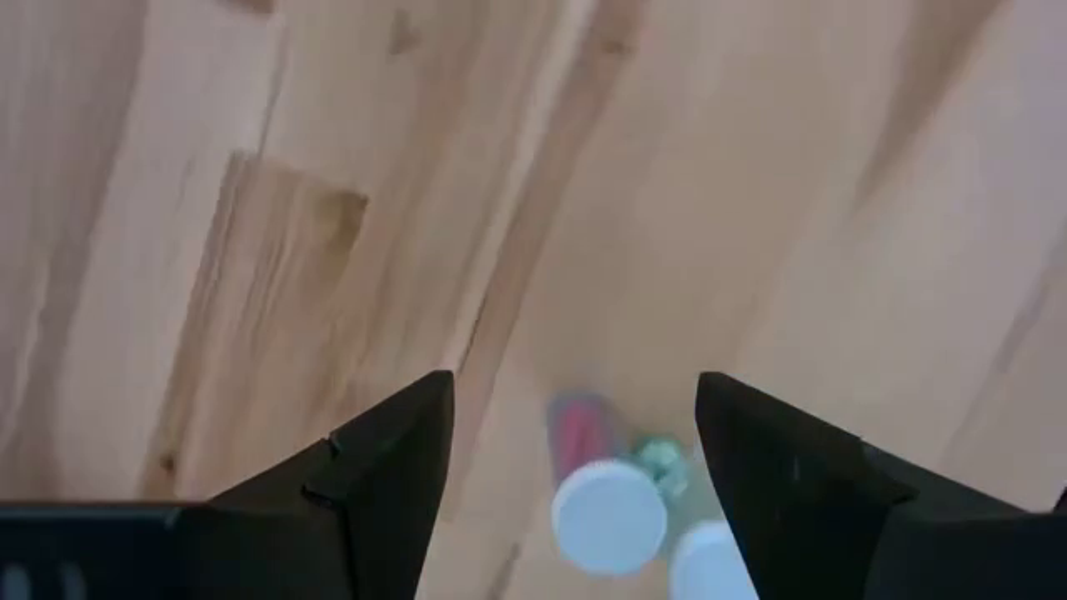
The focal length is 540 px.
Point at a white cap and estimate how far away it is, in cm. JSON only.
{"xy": [609, 509], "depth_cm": 12.7}
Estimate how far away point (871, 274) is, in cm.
18.9
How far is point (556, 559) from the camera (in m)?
0.199
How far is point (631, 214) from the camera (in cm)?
17.8
